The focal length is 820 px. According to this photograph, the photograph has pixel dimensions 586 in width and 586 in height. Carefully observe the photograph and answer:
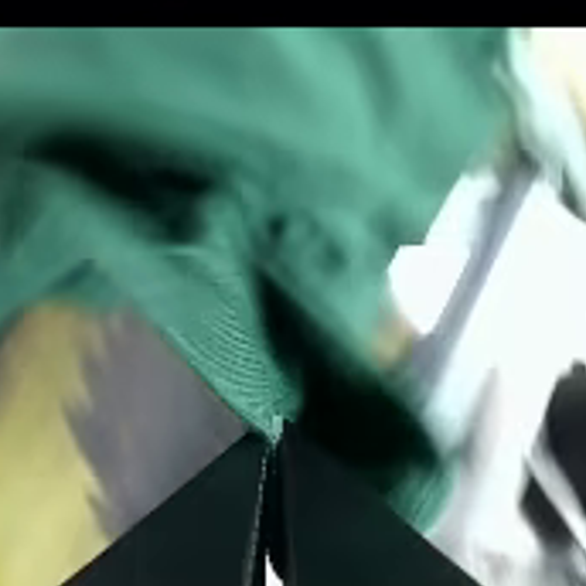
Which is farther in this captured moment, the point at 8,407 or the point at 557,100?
the point at 557,100

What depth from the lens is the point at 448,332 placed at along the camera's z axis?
0.67 meters

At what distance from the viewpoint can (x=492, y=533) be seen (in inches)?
25.29

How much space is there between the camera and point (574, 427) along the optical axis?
69.3cm

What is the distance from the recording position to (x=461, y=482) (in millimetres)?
652

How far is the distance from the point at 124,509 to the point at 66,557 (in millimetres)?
40

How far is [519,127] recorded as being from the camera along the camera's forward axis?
29.17 inches

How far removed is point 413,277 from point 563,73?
0.781ft

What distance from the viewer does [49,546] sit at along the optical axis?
39.6cm

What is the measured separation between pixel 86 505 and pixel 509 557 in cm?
38.4

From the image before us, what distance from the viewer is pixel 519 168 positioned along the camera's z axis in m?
0.75

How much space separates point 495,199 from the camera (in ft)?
2.39

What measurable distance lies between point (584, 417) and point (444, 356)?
0.14 metres

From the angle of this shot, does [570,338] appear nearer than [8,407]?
No

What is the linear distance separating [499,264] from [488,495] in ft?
0.65

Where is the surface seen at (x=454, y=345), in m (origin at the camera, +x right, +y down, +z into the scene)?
(0.131, 0.043, 0.665)

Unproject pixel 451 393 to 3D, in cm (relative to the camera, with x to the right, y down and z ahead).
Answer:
(12.6, 8.0, 65.2)

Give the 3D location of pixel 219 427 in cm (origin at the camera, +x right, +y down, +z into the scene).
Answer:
(-4.3, 7.9, 47.9)

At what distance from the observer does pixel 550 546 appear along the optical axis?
70.6 cm

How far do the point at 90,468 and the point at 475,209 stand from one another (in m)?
0.42
